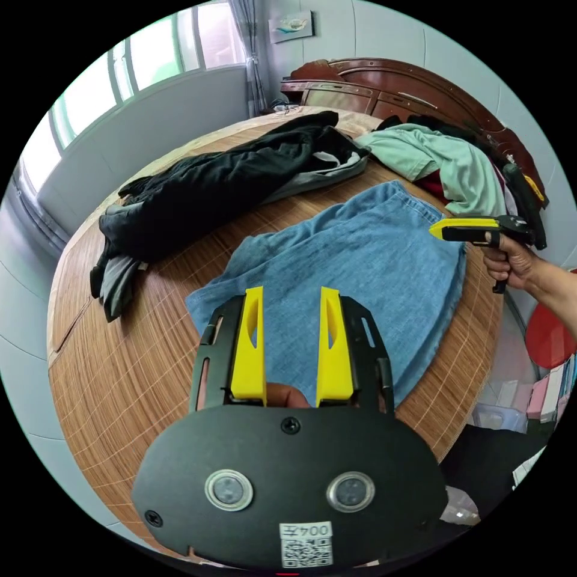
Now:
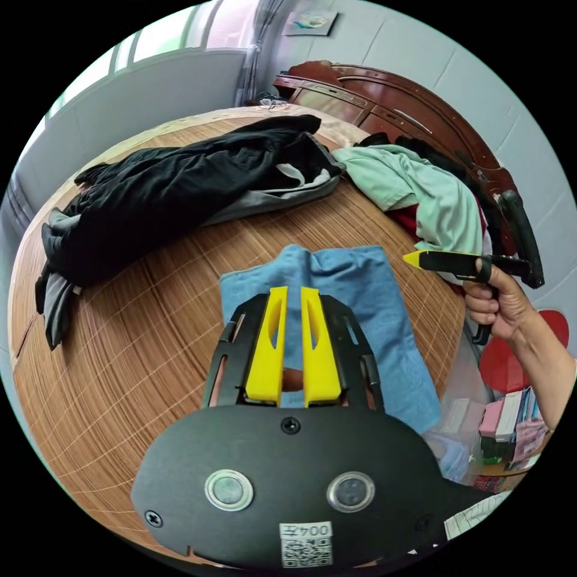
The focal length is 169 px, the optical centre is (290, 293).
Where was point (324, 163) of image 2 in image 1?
[352, 148]
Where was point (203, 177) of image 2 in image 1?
[259, 165]
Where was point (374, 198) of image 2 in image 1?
[401, 171]
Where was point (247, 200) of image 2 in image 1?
[299, 179]
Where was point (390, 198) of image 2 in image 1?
[414, 169]
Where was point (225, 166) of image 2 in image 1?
[272, 157]
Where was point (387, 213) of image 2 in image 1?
[415, 182]
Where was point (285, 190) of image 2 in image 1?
[326, 170]
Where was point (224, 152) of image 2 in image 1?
[267, 148]
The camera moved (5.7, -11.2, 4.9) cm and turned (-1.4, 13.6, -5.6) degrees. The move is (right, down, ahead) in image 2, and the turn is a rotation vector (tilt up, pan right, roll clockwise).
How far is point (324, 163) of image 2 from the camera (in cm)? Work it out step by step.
Same point in image 1: (352, 148)
Lens distortion: too large to triangulate
Depth by eye ≈ 46.6 cm
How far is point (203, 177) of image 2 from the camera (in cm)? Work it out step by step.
Same point in image 1: (259, 165)
Lens distortion: too large to triangulate
Depth by eye ≈ 29.7 cm
